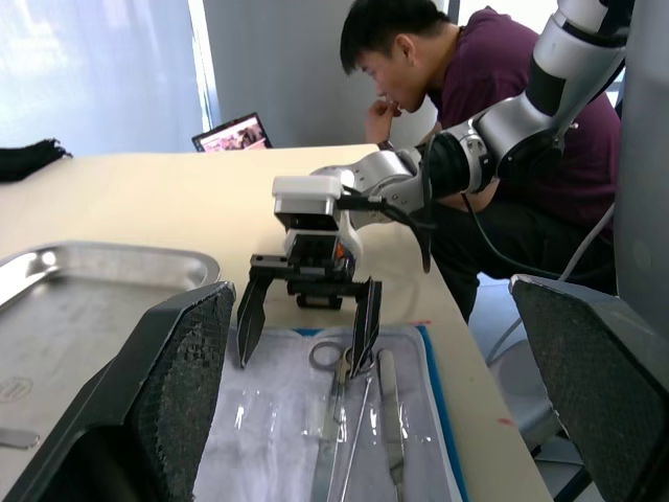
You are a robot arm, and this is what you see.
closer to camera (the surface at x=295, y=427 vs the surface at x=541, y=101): the surface at x=295, y=427
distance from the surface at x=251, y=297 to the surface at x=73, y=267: 8.8 inches
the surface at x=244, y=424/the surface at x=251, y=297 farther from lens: the surface at x=251, y=297
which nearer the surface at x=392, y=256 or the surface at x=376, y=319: the surface at x=376, y=319
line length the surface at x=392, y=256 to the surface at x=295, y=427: 8.1 inches
